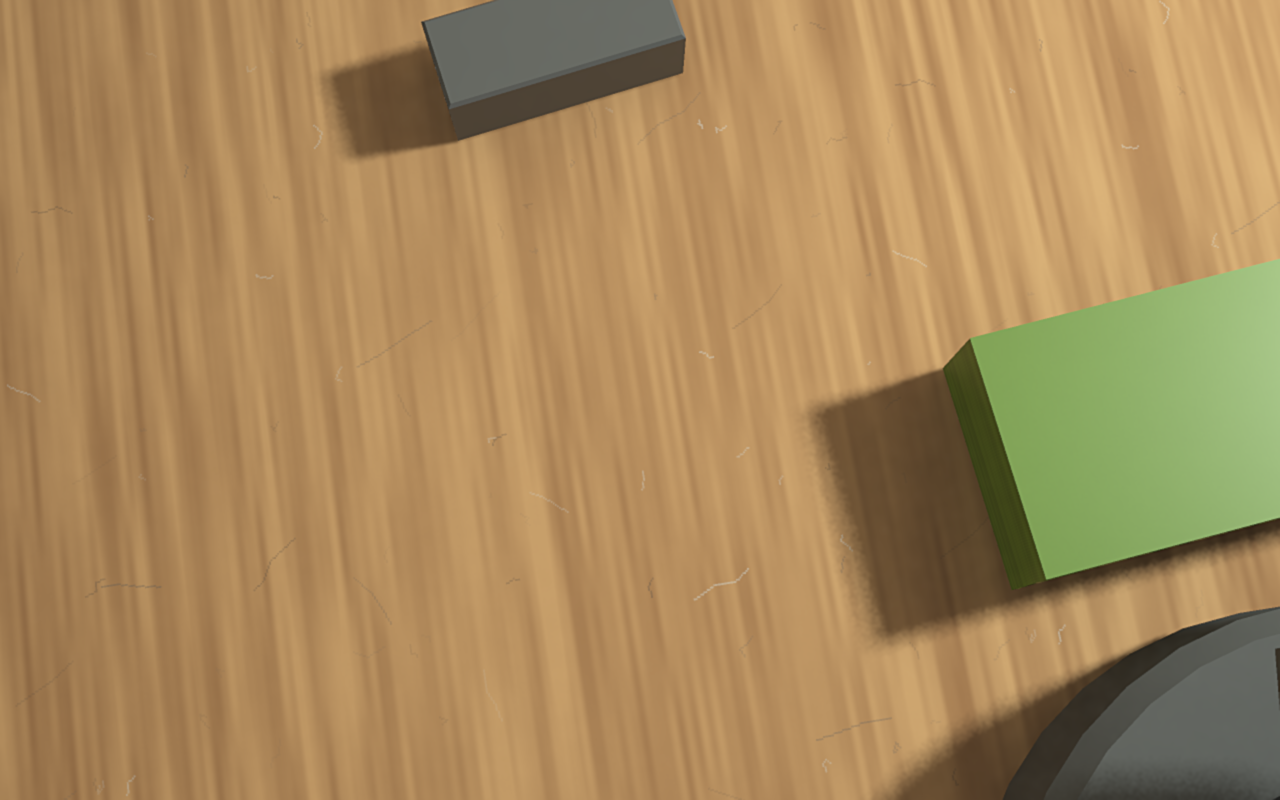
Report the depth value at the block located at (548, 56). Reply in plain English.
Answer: The estimated depth of the block located at (548, 56) from the camera is 30.3 centimeters.
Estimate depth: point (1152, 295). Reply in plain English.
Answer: Point (1152, 295) appears at a camera distance of 28.6 centimeters.
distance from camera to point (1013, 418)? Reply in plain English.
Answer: From where the picture was taken, point (1013, 418) is about 28.1 centimeters away.
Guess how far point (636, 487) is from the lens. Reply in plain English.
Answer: The estimated depth of point (636, 487) from the camera is 30.3 centimeters.
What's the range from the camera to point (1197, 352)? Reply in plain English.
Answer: Point (1197, 352) appears at a camera distance of 28.3 centimeters.
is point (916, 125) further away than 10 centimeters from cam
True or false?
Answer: true
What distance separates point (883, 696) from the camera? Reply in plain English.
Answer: Point (883, 696) is at a depth of 29.5 centimeters.
